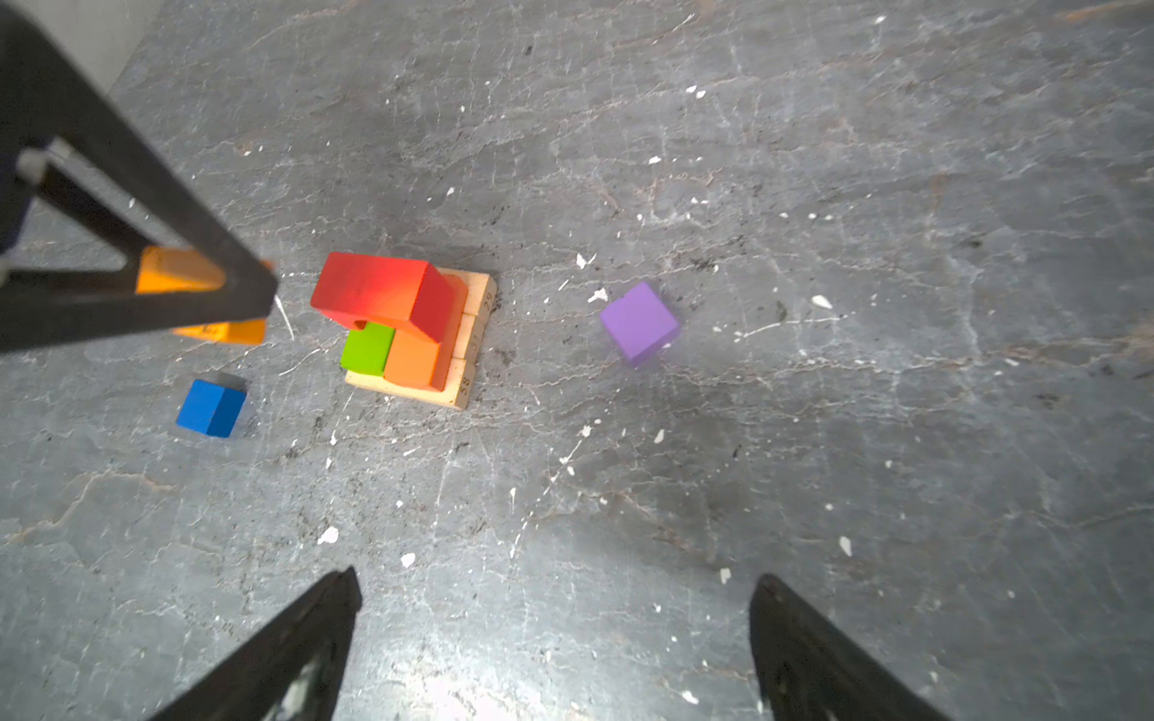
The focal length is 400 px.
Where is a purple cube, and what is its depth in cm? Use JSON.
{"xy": [639, 321], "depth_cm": 20.3}
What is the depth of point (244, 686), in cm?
6.2
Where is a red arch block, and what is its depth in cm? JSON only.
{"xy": [370, 289], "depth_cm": 19.5}
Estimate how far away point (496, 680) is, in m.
0.185
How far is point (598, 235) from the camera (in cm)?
24.2
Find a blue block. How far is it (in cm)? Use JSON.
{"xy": [210, 409], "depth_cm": 25.5}
